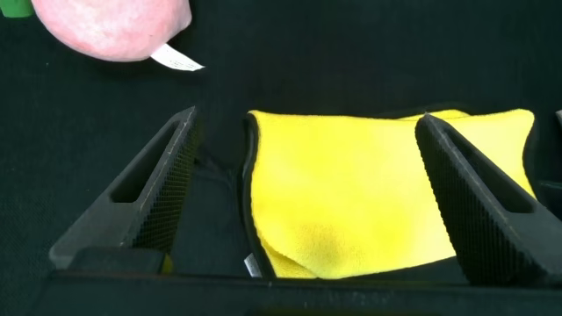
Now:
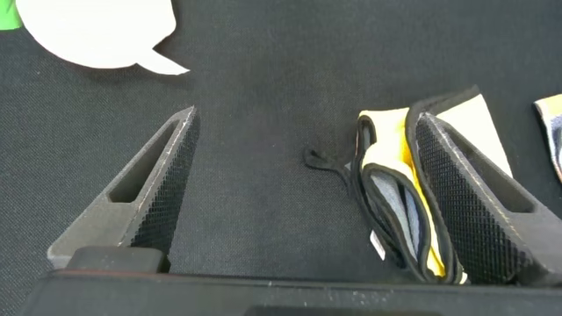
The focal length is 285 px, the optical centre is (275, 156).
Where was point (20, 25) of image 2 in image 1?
[31, 14]
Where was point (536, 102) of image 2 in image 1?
[557, 112]
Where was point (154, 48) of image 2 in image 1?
[168, 42]
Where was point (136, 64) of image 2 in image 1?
[150, 58]
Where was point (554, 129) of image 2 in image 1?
out of view
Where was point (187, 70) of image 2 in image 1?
[202, 66]
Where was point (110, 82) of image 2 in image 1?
[121, 77]
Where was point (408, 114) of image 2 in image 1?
hidden
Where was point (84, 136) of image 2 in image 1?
[93, 132]
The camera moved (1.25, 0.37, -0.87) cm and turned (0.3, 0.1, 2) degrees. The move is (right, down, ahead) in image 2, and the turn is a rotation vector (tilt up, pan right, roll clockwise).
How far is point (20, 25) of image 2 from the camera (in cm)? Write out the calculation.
In image 1: (31, 14)
Lens distortion: small
Without the rotation = (31, 14) rotated by (-0.3, -0.1, -2) degrees = (26, 24)
Parallax in x = 26 - 20 = 6 px, too small to triangulate
Depth by eye ~ 26.7 cm
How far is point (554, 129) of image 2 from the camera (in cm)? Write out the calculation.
In image 1: out of view, so can't triangulate
Depth by eye ~ 31.2 cm
